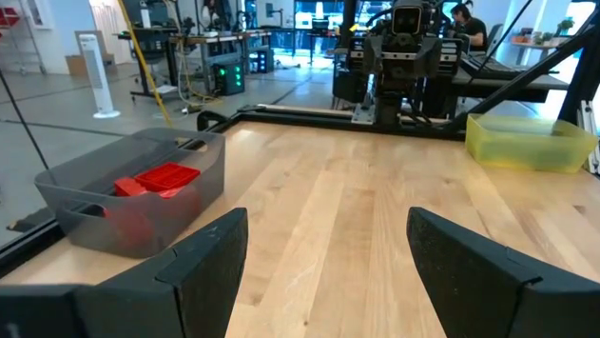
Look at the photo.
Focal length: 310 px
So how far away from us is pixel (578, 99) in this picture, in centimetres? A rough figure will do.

60 centimetres

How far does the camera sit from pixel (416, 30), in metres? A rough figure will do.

0.51 metres

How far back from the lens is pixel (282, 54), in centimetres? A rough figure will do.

542 centimetres

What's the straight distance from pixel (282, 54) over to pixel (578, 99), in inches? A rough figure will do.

206 inches

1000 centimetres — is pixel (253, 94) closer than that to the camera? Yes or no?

yes

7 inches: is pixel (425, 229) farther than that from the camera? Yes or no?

no

